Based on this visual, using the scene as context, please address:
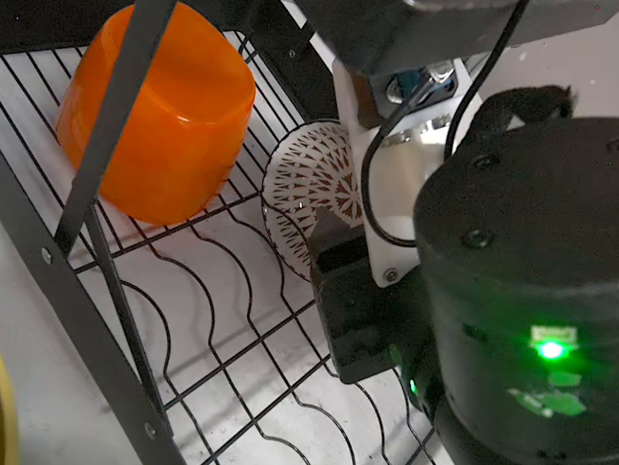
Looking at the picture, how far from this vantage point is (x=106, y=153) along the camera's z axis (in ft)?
0.598

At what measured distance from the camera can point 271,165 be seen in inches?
14.40

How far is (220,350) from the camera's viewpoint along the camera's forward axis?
1.008ft

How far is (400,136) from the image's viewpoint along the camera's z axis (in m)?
0.189

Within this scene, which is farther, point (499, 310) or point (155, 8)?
point (155, 8)

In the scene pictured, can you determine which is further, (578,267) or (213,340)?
(213,340)

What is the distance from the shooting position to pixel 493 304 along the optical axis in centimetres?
9.3

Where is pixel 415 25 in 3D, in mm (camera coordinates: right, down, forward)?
(23, -43, 115)

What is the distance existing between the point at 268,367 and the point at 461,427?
0.604 ft

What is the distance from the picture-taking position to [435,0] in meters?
0.118

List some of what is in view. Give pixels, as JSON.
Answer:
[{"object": "black wire dish rack", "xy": [39, 244]}]

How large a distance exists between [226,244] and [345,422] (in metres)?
0.150

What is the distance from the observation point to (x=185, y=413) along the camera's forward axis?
0.904ft

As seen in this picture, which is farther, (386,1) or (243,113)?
(243,113)

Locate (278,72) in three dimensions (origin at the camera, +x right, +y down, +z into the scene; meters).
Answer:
(-0.032, -0.139, 0.471)

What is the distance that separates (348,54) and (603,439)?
99 millimetres

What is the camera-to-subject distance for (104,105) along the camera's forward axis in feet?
0.568

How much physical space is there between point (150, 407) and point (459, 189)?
17.1 centimetres
